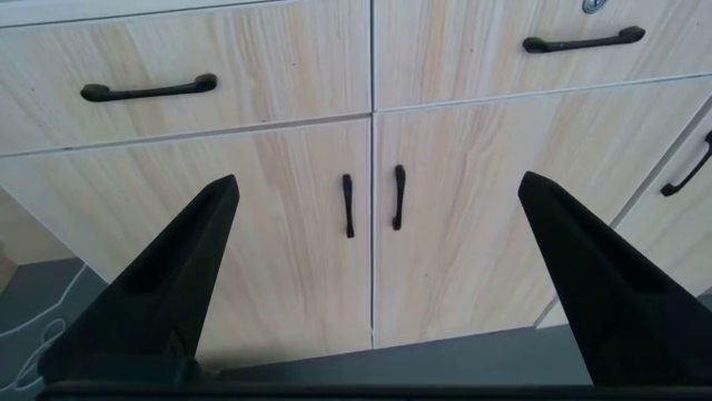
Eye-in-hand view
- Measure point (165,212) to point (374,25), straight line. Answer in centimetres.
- 37.1 cm
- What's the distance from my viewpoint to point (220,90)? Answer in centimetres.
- 36.8 cm
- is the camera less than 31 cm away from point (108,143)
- no
